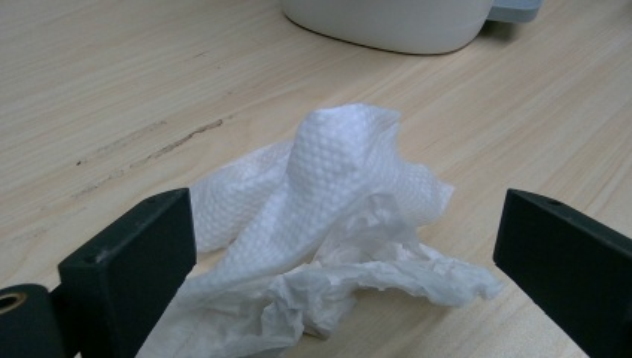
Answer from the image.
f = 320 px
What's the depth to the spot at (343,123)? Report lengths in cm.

It's roughly 11.6 cm from the lens.

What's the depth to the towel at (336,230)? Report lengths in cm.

It's roughly 12.2 cm from the lens.

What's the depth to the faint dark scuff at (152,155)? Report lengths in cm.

It's roughly 19.4 cm from the lens.

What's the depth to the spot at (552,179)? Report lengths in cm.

It's roughly 17.6 cm from the lens.

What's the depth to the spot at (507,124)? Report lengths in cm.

It's roughly 20.2 cm from the lens.

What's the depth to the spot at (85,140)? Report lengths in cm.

It's roughly 20.4 cm from the lens.

